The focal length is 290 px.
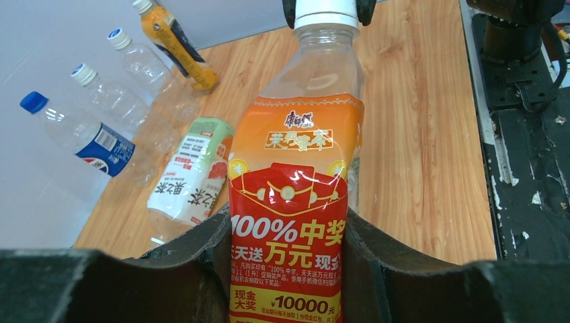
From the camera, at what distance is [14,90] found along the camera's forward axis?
52.6cm

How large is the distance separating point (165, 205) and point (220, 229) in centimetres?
36.9

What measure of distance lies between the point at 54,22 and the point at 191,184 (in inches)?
19.41

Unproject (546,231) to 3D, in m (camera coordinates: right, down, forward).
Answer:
(0.257, 0.068, 0.288)

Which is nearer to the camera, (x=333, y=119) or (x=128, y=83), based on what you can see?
(x=333, y=119)

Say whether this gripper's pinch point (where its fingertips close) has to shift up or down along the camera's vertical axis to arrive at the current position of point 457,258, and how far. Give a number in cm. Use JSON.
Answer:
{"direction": "down", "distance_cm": 8.3}

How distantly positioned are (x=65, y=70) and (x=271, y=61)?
43.2 cm

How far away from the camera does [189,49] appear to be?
594 millimetres

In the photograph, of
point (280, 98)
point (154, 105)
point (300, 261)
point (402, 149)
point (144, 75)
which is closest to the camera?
point (300, 261)

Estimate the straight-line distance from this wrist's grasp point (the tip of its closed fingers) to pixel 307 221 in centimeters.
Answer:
5.8

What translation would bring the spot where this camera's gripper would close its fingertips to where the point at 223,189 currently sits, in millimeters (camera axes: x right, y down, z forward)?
(-111, 25, 340)

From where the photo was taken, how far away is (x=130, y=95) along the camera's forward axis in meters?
0.514

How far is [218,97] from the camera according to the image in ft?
2.114

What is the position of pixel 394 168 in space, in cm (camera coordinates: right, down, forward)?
(14.1, 0.6, 39.0)

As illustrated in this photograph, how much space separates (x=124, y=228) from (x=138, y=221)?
0.113 ft

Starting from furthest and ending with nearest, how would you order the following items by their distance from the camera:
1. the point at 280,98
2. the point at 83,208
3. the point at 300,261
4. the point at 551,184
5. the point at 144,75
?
the point at 83,208 → the point at 144,75 → the point at 551,184 → the point at 280,98 → the point at 300,261

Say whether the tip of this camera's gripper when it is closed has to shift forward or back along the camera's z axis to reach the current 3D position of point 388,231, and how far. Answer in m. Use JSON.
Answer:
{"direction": "forward", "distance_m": 0.201}

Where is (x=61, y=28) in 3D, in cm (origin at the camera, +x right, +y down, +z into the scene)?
(-47.8, -28.4, 60.1)

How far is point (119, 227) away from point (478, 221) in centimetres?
58.2

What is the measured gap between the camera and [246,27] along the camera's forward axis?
817 millimetres

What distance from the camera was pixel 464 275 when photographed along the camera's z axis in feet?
0.114

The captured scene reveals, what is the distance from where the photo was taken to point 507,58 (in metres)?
0.391

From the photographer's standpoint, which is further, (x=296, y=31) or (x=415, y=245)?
(x=415, y=245)

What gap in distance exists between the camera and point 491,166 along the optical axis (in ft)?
1.126

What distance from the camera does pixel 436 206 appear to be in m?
0.343

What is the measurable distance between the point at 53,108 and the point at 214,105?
28.2 cm
